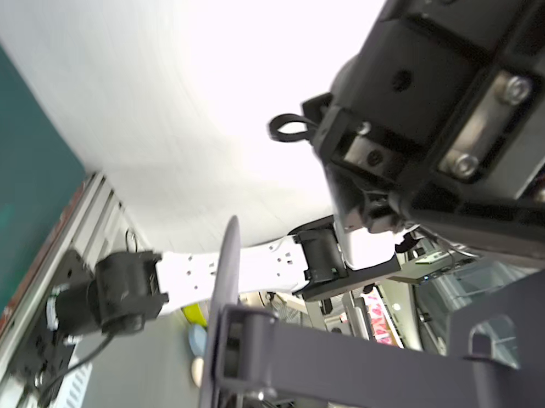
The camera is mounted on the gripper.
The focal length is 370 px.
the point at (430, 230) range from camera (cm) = 14.4
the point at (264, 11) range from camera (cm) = 57.5
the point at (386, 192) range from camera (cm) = 15.1
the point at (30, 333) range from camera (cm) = 35.4
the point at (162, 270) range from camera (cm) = 40.9
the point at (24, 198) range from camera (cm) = 41.7
